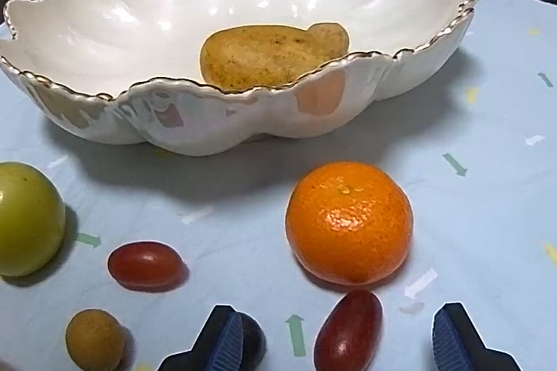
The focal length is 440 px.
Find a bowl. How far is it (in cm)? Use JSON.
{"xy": [160, 125], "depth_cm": 14.4}
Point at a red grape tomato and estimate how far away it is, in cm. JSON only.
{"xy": [349, 337], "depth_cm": 13.1}
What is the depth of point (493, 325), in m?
0.146
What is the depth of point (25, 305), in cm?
14.5
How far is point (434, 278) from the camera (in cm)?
16.0
